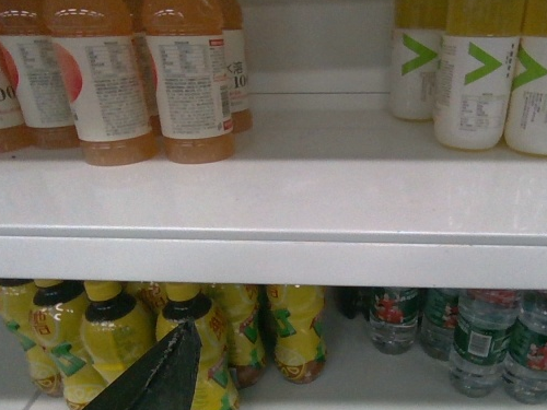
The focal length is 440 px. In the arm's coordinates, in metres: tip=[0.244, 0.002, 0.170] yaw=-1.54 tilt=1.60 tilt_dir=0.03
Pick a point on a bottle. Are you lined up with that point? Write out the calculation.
Bottle: pixel (481, 39)
Spot straight below the gripper: below the picture
Offset right in the picture ≈ 0.118 m
Offset up in the picture ≈ 0.324 m
Picture right, in the arm's axes = (cos(yaw), sin(yaw)) = (cos(-1.54), sin(-1.54)) = (0.031, -1.000)
Picture up, in the arm's axes = (-sin(yaw), cos(yaw)) = (1.000, 0.031)
Move = offset right * picture right + offset up * picture up = 0.118 * (0.031, -1.000) + 0.324 * (1.000, 0.031) = (0.328, -0.108) m
Target = tip + move = (0.244, 0.002) + (0.328, -0.108) = (0.572, -0.106) m
Distance to move = sqrt(0.328^2 + (-0.108)^2) = 0.345 m
Lined up (within 0.02 m)? 0.345 >= 0.02, so no
